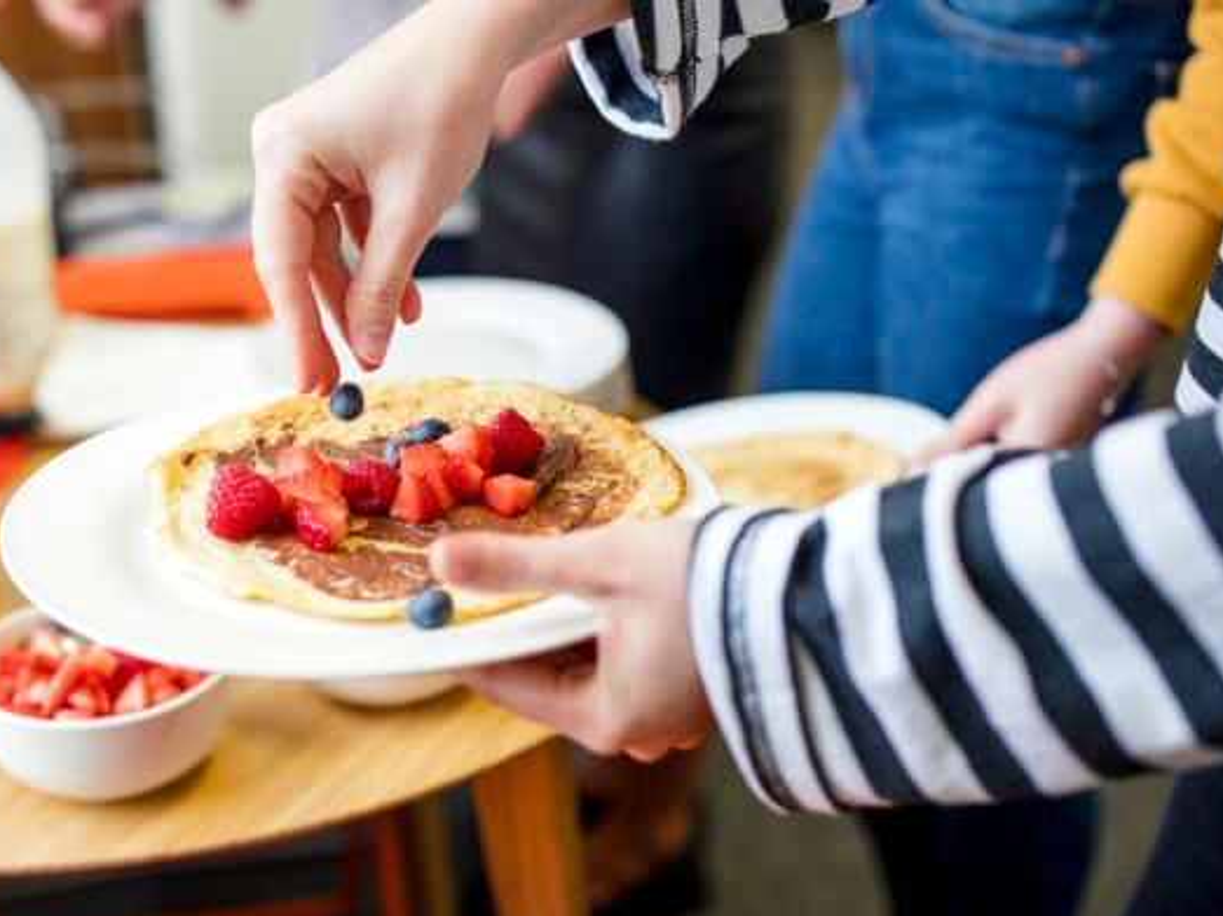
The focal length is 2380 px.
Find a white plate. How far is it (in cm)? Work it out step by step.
Pixel: (219, 631)
Opposite edges: (1, 532), (584, 638)
Size in the image = √((584 − 1)² + (638 − 532)²) = 593 px
Physical size ≈ 22.6 cm
Distance from the camera = focal length × physical size ÷ size in the image = 2380 × 22.6 ÷ 593 = 90.7 cm
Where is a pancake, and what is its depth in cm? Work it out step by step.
Pixel: (392, 547)
Opposite edges: (158, 523), (673, 462)
Size in the image = √((673 − 158)² + (523 − 462)²) = 519 px
Physical size ≈ 21.5 cm
Distance from the camera = focal length × physical size ÷ size in the image = 2380 × 21.5 ÷ 519 = 98.6 cm
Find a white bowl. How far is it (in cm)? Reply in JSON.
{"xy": [94, 739], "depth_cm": 103.7}
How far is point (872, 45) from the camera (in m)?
1.34
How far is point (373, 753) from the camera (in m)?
1.10
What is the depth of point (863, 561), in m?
0.82
